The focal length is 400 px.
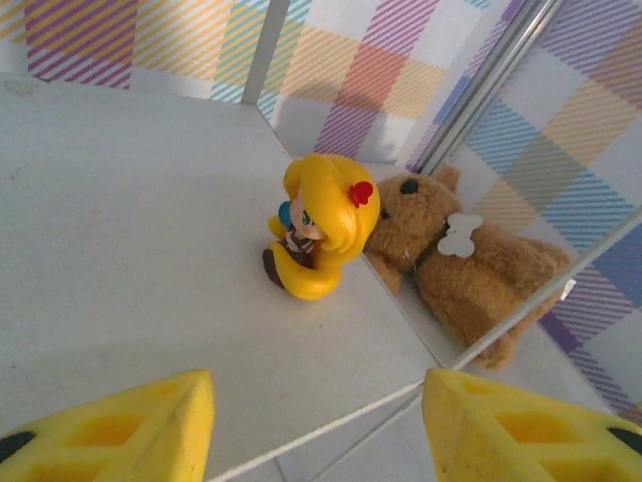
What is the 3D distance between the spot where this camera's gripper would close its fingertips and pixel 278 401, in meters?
0.04

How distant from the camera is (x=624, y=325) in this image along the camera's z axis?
1.671 ft

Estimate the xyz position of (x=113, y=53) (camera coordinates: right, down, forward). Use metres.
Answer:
(-0.200, -0.188, 0.388)

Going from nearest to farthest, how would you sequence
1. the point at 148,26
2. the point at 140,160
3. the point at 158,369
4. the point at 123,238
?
the point at 158,369, the point at 123,238, the point at 140,160, the point at 148,26

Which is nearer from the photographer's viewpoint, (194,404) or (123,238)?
(194,404)

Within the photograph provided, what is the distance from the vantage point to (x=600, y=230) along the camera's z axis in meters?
0.53

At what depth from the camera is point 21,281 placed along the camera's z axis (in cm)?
11.7

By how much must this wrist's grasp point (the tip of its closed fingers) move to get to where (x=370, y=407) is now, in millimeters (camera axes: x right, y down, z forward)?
(19, 23, 46)

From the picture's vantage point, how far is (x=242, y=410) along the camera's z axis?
0.12 meters

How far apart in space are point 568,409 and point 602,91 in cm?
61.1

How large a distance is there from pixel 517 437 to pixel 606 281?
0.58 m

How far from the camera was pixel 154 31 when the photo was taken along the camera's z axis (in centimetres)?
38.9

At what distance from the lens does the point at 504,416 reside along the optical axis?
0.07 metres

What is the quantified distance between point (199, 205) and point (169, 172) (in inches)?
0.92

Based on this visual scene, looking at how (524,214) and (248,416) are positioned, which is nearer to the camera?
(248,416)

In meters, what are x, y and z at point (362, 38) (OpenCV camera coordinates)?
(0.060, -0.258, 0.497)

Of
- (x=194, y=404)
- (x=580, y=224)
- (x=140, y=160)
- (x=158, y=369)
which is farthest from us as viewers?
(x=580, y=224)

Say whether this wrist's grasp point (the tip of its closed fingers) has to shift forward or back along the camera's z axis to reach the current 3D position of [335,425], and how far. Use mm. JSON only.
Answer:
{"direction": "forward", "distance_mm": 37}

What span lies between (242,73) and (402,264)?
289mm

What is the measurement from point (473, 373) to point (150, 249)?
36.6 cm

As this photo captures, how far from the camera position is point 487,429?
0.207ft

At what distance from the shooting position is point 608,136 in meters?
0.52

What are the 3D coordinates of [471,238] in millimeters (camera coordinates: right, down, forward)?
(157, -4, 395)

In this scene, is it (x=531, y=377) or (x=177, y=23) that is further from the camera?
(x=531, y=377)

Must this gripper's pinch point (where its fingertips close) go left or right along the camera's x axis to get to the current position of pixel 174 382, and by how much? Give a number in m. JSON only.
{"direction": "left", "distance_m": 0.030}

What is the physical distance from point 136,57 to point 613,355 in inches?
26.93

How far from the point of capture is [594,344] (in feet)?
1.76
